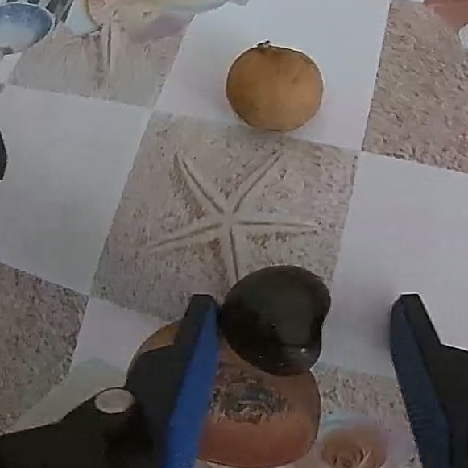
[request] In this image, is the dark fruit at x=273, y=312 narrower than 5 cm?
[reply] yes
